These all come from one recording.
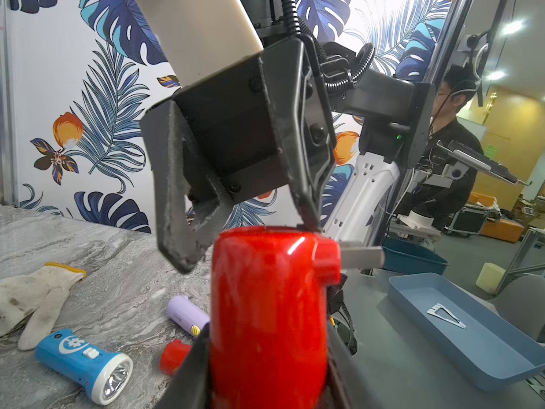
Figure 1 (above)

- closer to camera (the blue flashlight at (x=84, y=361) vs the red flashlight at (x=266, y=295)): the red flashlight
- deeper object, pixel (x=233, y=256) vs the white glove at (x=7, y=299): the white glove at (x=7, y=299)
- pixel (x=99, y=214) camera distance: 708 mm
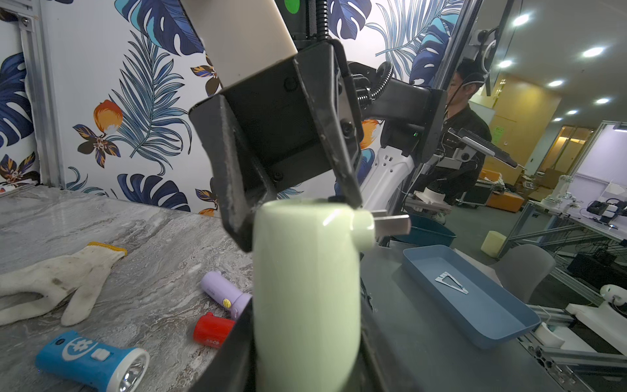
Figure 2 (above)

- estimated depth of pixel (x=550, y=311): 584 mm
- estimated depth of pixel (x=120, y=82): 584 mm
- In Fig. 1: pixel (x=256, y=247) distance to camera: 66 mm
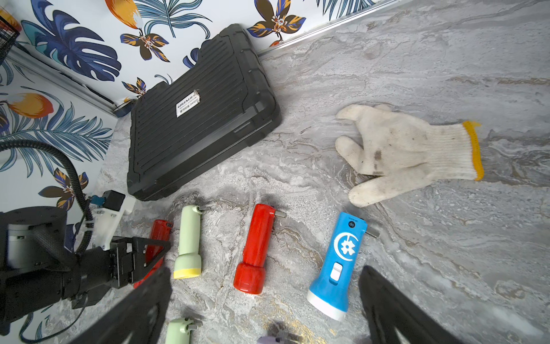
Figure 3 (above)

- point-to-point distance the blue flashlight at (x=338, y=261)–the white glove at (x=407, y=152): 169 mm
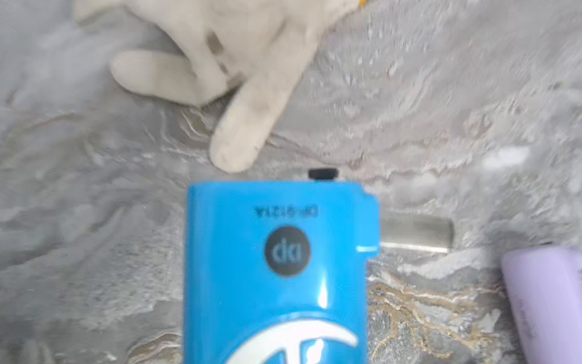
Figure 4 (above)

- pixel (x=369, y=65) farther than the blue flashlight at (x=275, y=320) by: 201 mm
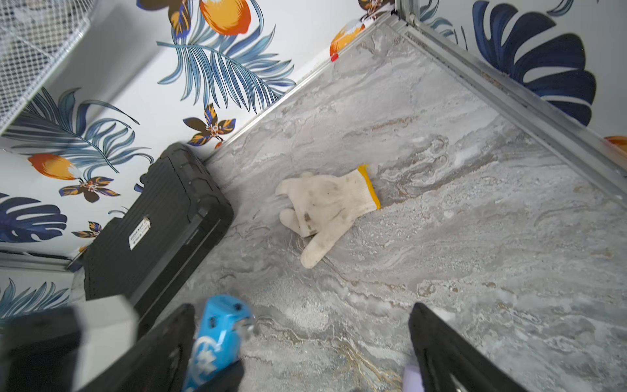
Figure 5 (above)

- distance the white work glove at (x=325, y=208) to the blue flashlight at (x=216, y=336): 220 mm
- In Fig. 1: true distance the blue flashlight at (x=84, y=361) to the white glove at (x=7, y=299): 165 mm
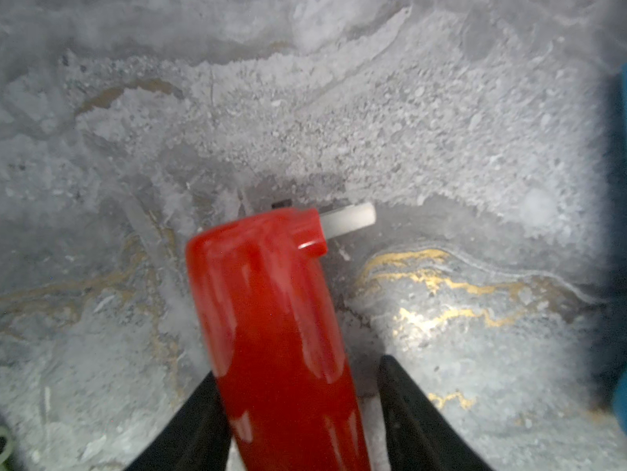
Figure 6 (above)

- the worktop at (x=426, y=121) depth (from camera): 84 mm
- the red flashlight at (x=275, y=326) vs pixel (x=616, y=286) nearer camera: the red flashlight at (x=275, y=326)
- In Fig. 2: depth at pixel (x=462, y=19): 556 mm
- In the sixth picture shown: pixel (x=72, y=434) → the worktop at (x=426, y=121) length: 174 mm
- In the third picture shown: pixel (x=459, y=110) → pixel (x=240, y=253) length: 399 mm
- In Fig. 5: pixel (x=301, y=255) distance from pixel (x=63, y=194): 683 mm
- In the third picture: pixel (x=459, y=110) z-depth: 277 mm
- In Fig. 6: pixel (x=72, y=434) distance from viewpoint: 108 mm
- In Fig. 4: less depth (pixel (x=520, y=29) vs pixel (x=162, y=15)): pixel (x=162, y=15)
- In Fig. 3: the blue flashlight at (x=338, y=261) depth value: 246 mm
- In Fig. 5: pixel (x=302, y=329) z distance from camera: 324 mm
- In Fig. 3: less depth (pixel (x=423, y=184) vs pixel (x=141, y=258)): pixel (x=423, y=184)
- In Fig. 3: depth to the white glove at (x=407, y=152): 267 mm
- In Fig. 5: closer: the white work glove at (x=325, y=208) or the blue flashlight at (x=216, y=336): the blue flashlight
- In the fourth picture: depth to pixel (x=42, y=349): 220 mm
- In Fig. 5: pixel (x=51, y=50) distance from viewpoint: 260 mm
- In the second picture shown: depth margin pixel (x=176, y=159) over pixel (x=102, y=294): 294 mm
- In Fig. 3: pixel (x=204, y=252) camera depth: 375 mm
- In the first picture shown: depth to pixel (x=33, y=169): 660 mm
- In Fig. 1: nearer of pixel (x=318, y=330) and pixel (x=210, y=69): pixel (x=318, y=330)
